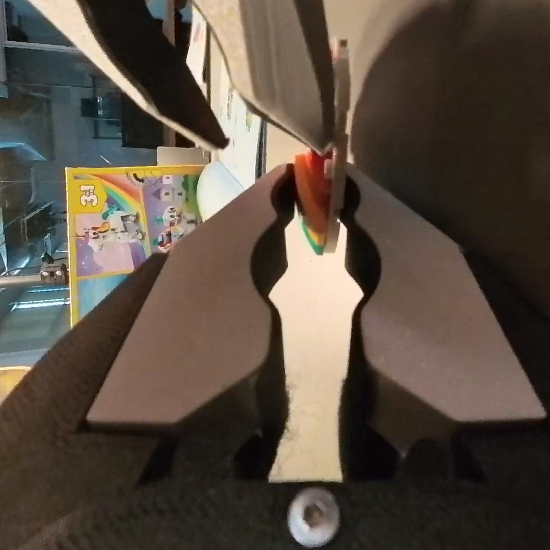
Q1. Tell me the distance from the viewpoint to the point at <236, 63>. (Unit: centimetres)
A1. approximately 7.8 centimetres

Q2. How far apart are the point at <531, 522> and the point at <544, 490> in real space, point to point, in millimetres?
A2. approximately 8 millimetres

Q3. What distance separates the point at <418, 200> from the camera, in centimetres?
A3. approximately 11.9 centimetres

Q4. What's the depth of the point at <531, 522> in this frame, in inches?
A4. approximately 2.0 inches

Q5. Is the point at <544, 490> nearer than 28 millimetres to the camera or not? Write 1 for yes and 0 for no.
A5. 0

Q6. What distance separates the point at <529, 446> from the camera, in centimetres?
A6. approximately 6.2 centimetres

